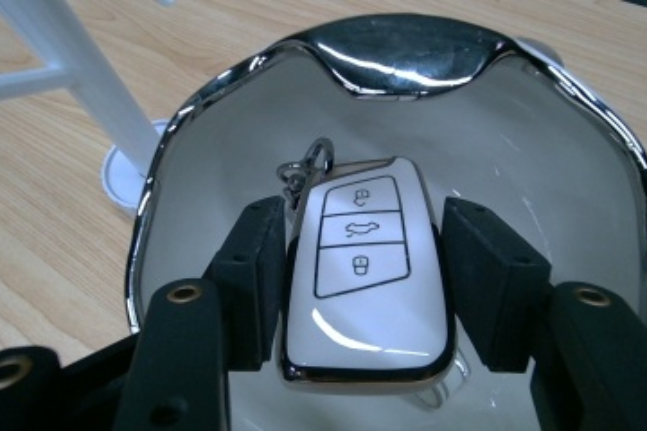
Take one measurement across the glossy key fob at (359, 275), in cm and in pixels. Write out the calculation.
Actual size ≈ 3.6 cm
Opposite edges: (288, 275), (441, 275)
Size in the image = 441 − 288 = 153 px
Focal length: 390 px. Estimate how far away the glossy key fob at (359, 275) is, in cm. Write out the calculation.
Depth = focal length × actual size / size in the image = 390 × 3.6 / 153 = 9.2 cm
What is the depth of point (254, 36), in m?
0.27
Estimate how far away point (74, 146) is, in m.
0.24
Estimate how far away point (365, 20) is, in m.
0.09
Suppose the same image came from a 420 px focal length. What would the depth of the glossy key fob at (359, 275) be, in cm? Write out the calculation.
Depth = focal length × actual size / size in the image = 420 × 3.6 / 153 = 9.9 cm
